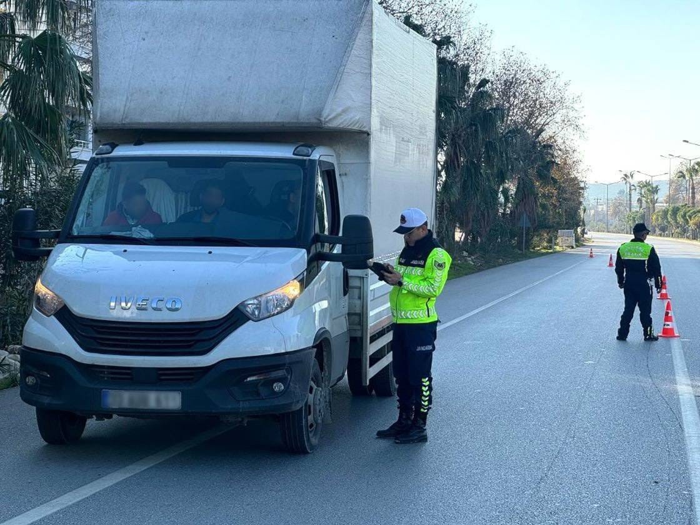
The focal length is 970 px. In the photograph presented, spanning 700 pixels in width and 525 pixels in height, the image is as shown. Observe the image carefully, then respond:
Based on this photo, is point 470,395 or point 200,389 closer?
point 200,389

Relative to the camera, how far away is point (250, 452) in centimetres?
705

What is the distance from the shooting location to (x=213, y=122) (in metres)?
7.54

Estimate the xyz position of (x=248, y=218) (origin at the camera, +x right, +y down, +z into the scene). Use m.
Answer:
(-0.74, -0.32, 7.10)

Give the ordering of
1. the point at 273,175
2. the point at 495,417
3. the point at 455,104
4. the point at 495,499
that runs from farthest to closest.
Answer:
the point at 455,104 > the point at 495,417 > the point at 273,175 > the point at 495,499

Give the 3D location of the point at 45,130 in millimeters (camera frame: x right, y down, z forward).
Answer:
(-3948, -1713, 12633)

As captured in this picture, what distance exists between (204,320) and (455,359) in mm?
6572

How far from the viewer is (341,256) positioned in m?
6.95

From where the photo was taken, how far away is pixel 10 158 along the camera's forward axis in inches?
456

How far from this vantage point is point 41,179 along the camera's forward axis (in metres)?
12.0

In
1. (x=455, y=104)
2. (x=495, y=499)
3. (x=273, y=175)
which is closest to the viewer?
(x=495, y=499)

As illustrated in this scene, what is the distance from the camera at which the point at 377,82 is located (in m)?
8.02

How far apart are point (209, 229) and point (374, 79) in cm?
193

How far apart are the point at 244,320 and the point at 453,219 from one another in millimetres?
36026

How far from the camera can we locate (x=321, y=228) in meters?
7.34

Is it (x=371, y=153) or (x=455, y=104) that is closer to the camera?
(x=371, y=153)

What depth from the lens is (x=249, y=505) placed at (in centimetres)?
571

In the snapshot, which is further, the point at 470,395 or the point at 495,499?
the point at 470,395

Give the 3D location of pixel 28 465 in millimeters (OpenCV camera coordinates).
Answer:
(-2156, 1364, 6535)

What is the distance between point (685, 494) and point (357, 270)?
299cm

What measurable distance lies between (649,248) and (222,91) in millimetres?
9048

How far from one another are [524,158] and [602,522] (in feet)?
163

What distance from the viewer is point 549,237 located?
7175 centimetres
